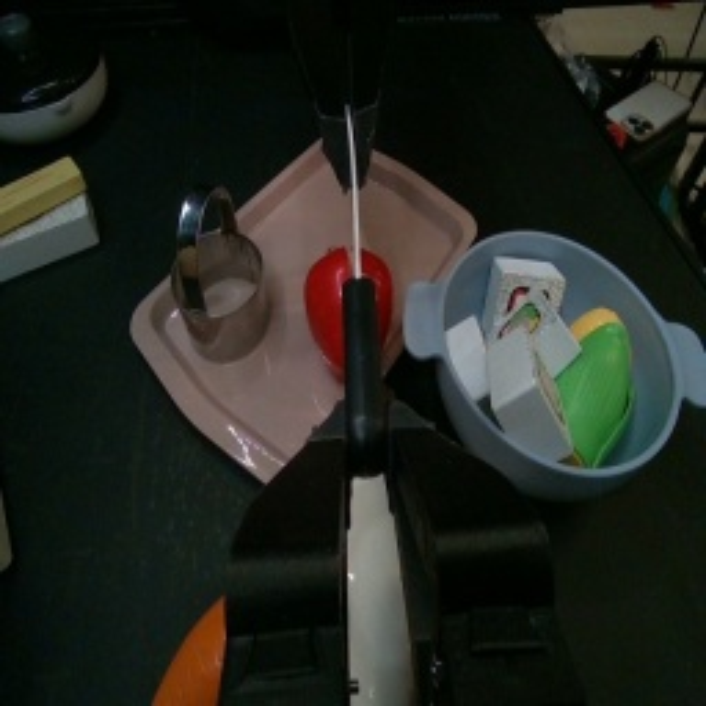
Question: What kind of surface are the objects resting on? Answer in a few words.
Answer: A dark, black tabletop

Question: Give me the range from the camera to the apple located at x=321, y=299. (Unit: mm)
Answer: 241 mm

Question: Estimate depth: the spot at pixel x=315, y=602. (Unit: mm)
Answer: 71 mm

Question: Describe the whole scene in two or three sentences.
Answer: A black gripper holds a knife with a black handle over a pink tray on a dark table, with a shiny red toy fruit or vegetable under the blade. A metal ring-shaped tool with a curved handle also sits on the tray. To the right, a light blue two-handled container holds white blocks and a green and yellow toy that looks like corn.

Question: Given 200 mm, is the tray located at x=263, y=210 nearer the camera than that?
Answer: No

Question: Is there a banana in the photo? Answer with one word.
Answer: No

